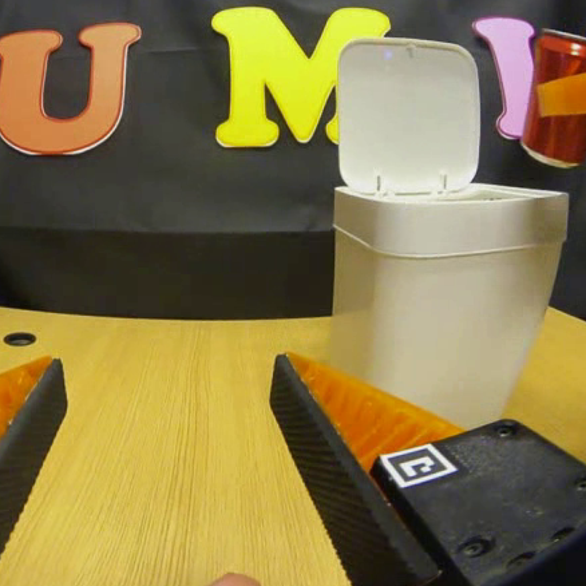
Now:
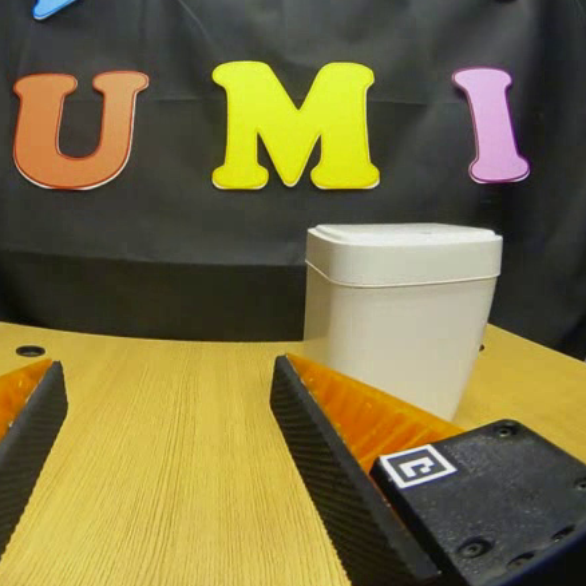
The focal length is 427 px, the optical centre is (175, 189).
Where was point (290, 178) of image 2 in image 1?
[304, 133]
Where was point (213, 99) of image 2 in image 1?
[214, 49]
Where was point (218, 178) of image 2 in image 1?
[223, 135]
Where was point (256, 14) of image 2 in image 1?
out of view
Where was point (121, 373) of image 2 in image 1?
[121, 361]
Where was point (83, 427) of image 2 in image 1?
[84, 421]
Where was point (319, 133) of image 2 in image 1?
[333, 83]
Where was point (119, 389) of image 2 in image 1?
[121, 379]
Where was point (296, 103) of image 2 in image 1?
[306, 51]
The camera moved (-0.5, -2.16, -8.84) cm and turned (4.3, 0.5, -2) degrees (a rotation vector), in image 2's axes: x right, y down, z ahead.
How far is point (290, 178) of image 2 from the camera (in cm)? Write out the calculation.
In image 1: (304, 133)
Lens distortion: too large to triangulate
Estimated depth: about 83.0 cm
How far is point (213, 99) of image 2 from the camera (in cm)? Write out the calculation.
In image 1: (214, 49)
Lens distortion: too large to triangulate
Estimated depth: about 85.0 cm
